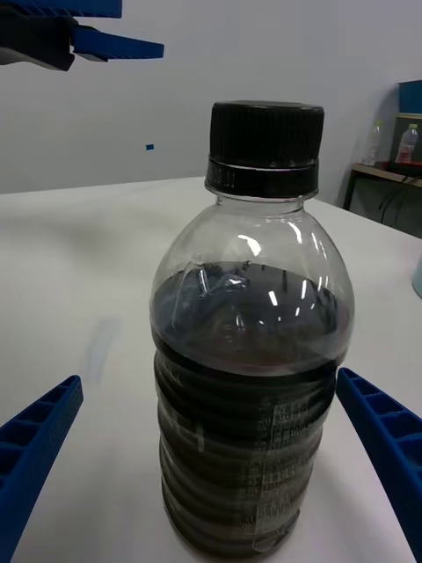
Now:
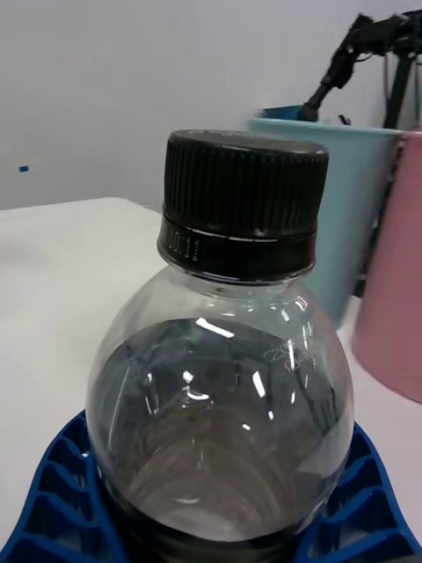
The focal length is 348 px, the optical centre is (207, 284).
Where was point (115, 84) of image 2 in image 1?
[243, 60]
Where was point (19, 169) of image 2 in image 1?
[146, 147]
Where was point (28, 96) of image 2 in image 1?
[161, 74]
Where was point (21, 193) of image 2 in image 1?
[145, 170]
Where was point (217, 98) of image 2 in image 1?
[347, 72]
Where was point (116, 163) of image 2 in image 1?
hidden
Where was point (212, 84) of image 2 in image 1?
[343, 56]
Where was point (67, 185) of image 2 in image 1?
[187, 164]
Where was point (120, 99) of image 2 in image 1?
[246, 75]
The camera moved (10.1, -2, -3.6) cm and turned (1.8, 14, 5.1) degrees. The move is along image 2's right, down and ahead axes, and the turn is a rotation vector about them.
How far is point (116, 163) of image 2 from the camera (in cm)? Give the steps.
Match in image 1: hidden, so can't triangulate
Depth by eye ≈ 142.3 cm
